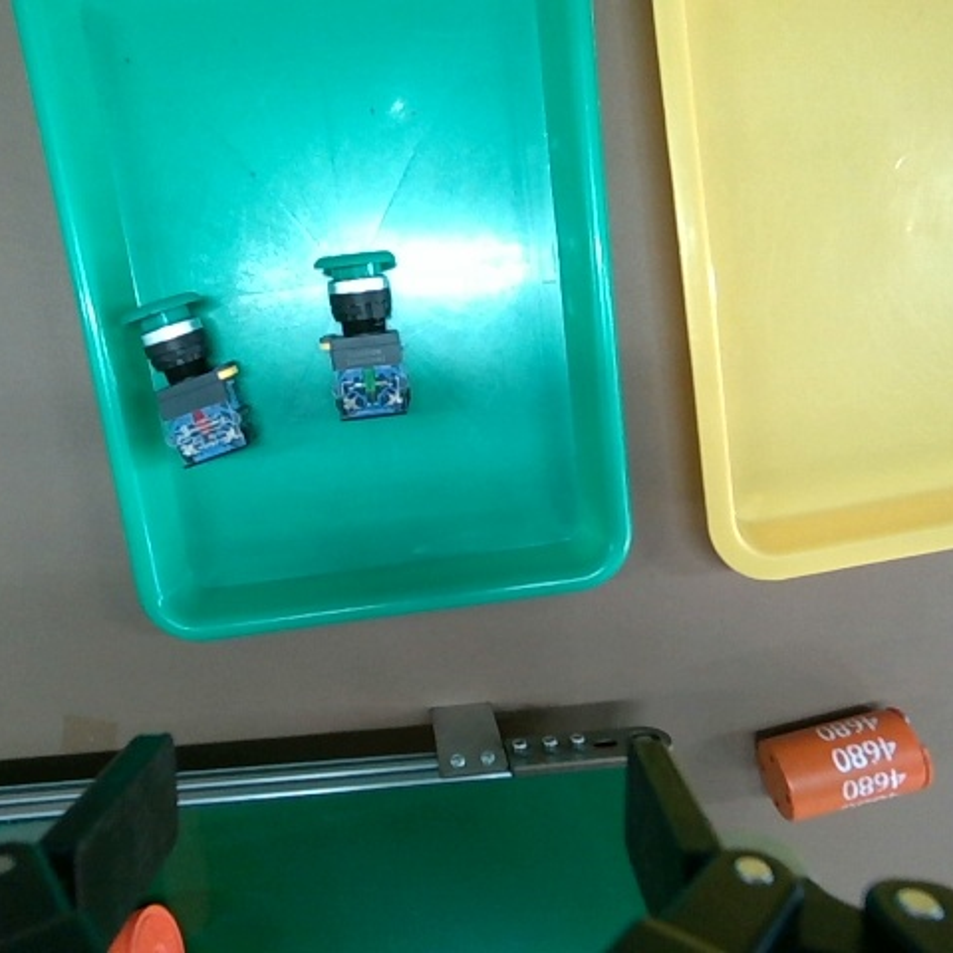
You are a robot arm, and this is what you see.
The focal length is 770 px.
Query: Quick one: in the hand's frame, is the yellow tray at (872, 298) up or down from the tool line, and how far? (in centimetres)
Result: up: 12.7
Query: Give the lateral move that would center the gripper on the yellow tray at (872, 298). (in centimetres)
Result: right: 23.0
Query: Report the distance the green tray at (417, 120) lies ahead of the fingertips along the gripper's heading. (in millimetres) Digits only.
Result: 234
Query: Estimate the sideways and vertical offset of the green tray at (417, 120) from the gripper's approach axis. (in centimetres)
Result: left: 0.7 and up: 20.9
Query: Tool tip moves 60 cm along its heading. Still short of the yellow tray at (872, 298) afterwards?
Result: no
